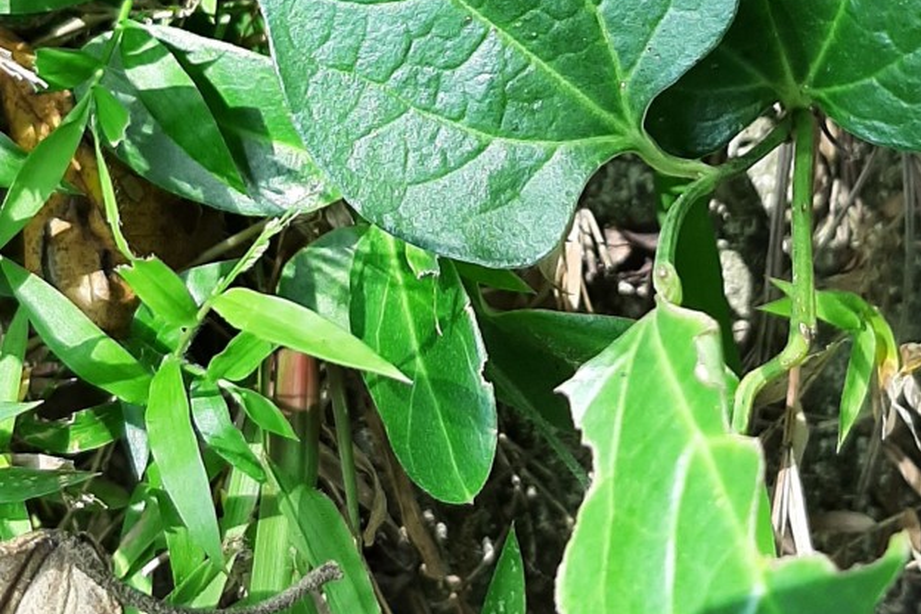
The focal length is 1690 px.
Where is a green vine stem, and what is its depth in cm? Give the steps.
Location: (797, 276)
Endpoints: (744, 433), (809, 109)
Size in pixels = √((809 - 744)² + (433 - 109)²) = 330 px
Physical size ≈ 3.8 cm
Distance from the camera = focal length × physical size / size in pixels = 1690 × 3.8 / 330 = 19.5 cm
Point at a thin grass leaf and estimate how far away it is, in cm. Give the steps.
Location: (182, 455)
Endpoints: (158, 368), (214, 561)
Size in pixels = √((214 - 158)² + (561 - 368)²) = 201 px
Physical size ≈ 2.4 cm
Distance from the camera = focal length × physical size / size in pixels = 1690 × 2.4 / 201 = 20.2 cm
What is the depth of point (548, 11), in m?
0.19
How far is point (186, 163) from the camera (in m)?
0.21
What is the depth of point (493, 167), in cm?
18.8
